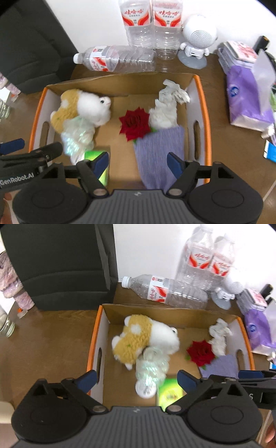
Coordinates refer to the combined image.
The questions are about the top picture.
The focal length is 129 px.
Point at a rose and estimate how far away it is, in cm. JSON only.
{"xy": [135, 125], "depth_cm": 22.1}
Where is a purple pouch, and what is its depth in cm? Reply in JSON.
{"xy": [160, 150], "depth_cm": 19.9}
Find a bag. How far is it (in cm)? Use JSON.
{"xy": [76, 136], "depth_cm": 20.8}
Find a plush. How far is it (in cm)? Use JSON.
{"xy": [83, 110], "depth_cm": 23.0}
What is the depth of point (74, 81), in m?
0.236
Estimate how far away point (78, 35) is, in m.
0.277
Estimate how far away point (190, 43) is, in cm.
23.7
